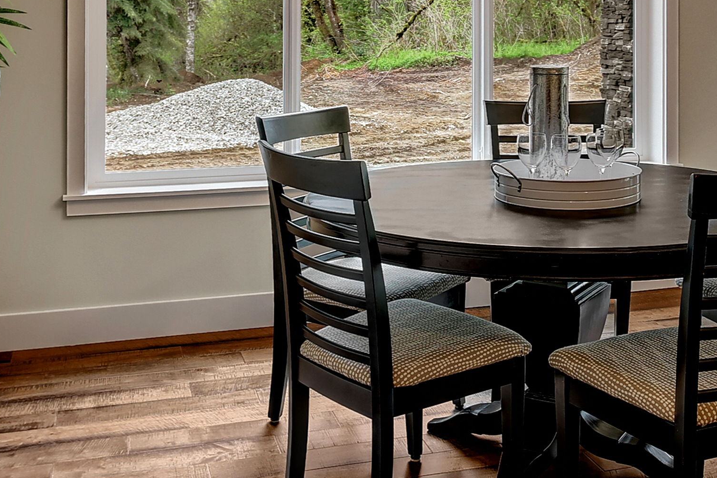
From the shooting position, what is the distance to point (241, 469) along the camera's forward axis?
2937mm

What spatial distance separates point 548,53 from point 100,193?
2023mm

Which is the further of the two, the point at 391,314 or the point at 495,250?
the point at 391,314

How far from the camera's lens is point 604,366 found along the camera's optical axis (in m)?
2.25

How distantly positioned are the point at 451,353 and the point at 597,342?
345 mm

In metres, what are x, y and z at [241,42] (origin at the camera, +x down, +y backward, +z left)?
(-0.81, -4.18, 0.48)

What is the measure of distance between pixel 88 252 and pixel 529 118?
2038mm

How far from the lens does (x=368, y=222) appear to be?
2216 mm

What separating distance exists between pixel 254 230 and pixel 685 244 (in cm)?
238

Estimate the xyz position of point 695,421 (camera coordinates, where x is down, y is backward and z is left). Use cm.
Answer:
(37, -205, -68)

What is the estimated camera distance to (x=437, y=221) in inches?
96.8

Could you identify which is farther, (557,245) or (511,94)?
(511,94)

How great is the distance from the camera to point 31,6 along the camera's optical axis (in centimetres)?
388

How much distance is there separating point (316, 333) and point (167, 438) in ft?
2.80

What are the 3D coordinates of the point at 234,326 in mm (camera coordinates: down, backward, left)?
(344, -4258, 491)

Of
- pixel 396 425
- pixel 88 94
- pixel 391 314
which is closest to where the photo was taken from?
pixel 391 314

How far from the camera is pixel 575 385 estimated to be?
2305 millimetres

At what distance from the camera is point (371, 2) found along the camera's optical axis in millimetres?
4286

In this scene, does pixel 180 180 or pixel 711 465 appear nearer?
pixel 711 465

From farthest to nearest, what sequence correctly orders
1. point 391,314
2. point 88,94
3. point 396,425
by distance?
point 88,94, point 396,425, point 391,314

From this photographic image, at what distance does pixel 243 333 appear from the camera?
422 centimetres

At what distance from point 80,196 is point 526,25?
202 cm

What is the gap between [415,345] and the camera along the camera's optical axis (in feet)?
7.93
